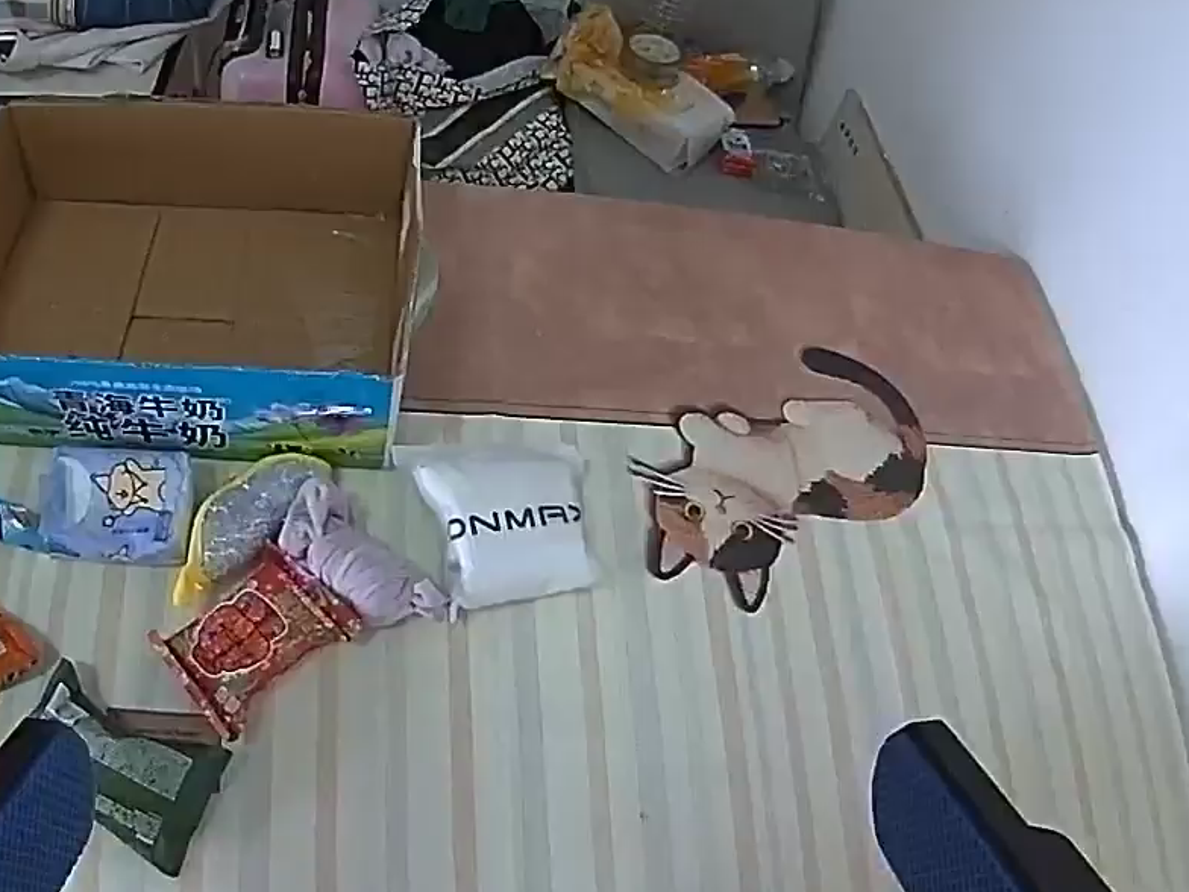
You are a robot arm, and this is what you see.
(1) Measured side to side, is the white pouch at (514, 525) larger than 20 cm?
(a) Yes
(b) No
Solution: b
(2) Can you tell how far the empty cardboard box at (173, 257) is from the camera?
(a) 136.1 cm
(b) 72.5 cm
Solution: b
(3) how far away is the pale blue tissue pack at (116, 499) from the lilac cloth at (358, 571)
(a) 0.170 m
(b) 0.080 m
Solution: a
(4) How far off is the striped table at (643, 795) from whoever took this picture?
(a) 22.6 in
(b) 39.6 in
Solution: a
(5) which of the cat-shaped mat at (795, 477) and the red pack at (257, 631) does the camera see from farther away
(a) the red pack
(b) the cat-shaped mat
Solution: b
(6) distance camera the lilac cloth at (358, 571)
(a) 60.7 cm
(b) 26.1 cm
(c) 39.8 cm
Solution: a
